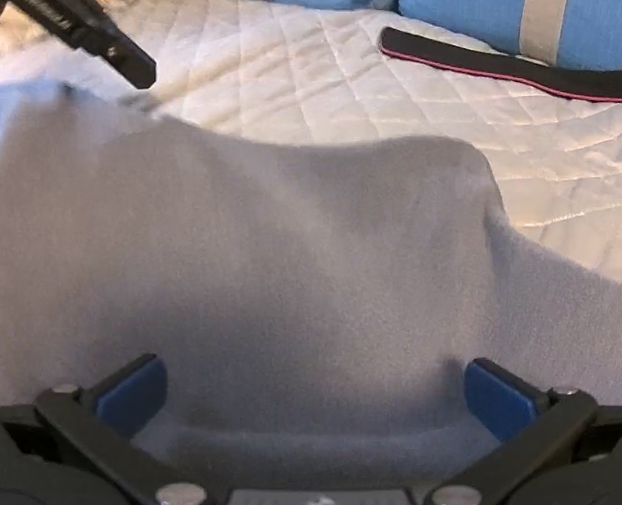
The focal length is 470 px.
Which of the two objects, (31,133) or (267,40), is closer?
(31,133)

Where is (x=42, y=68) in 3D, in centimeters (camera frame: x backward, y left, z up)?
(-46.5, 32.2, 21.9)

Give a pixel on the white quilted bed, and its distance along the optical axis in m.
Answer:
(605, 175), 0.267 m

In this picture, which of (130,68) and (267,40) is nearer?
(130,68)

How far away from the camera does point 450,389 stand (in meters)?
0.152

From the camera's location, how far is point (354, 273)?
0.186 meters

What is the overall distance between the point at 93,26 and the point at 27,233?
0.125m

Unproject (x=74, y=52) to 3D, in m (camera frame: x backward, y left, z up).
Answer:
(-0.499, 0.297, 0.250)

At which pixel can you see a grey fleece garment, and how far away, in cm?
[257,251], 19.9 cm

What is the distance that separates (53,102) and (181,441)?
0.823ft

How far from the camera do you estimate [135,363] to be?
11.2 cm

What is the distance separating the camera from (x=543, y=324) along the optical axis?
15.7cm

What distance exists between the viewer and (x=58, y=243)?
204 millimetres

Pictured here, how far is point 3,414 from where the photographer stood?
74mm

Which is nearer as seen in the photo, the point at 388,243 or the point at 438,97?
the point at 388,243

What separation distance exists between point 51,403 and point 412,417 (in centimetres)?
11.2

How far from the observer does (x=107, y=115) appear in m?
0.276

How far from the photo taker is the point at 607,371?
0.137 metres

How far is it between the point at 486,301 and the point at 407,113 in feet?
0.695
